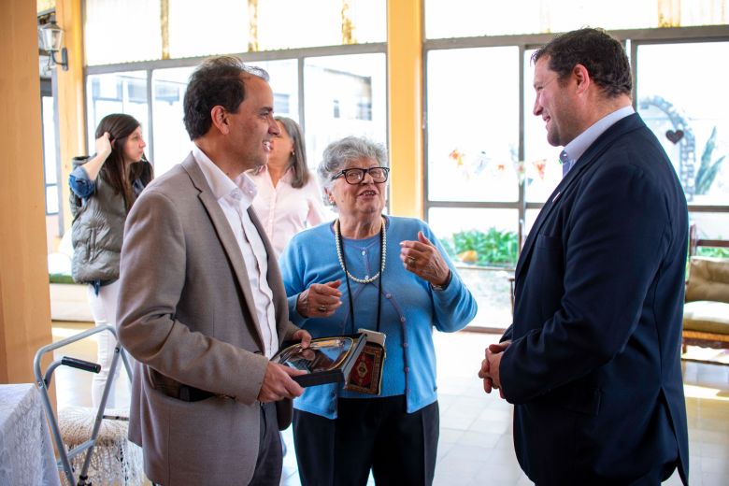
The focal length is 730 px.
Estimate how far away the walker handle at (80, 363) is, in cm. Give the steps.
Edges: (60, 359), (100, 370)
Physical size ≈ 14.1 cm
Size in pixels = sqrt((100 - 60)^2 + (370 - 359)^2) = 41 px
Depth = focal length * physical size / size in pixels = 730 * 14.1 / 41 = 251.0 cm
